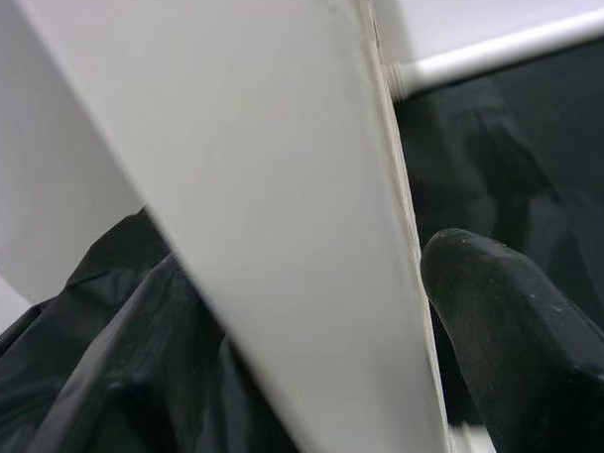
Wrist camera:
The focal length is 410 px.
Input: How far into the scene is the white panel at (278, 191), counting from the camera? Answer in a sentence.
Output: The camera is 6.4 cm from the white panel at (278, 191).
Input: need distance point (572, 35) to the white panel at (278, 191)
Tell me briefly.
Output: Around 58.3 cm.
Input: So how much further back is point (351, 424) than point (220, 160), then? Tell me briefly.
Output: Just about 3.0 cm.
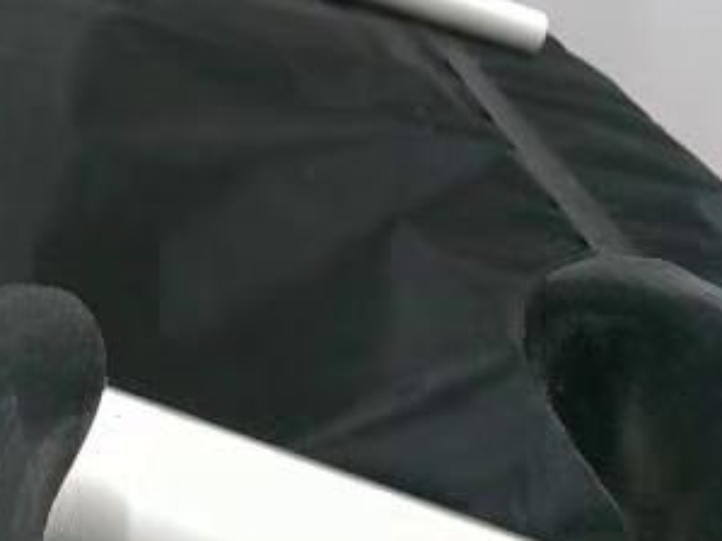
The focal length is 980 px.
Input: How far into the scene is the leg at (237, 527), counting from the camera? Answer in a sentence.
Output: The camera is 14.4 cm from the leg at (237, 527).
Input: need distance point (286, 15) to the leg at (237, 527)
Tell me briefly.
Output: Around 40.0 cm.
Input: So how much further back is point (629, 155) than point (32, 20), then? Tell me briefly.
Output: Just about 10.3 cm.
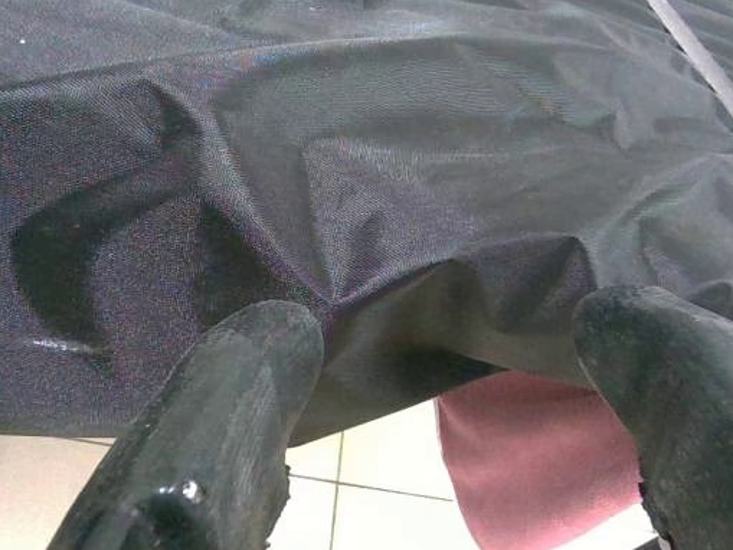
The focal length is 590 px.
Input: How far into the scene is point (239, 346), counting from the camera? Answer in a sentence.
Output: The camera is 7.8 cm from point (239, 346).
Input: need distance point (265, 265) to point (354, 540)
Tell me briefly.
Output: Around 78.1 cm.
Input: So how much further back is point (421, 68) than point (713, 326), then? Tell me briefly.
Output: Just about 8.8 cm.
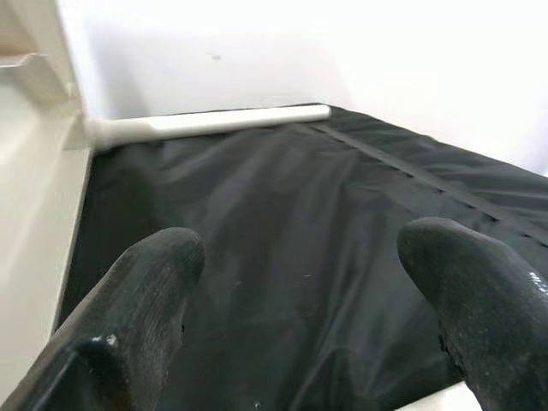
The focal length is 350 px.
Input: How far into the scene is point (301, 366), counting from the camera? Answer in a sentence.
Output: The camera is 14.9 cm from point (301, 366).
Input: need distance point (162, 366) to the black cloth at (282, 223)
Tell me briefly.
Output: Around 19.4 cm.
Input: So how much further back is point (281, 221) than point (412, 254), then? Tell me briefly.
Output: Just about 17.2 cm.
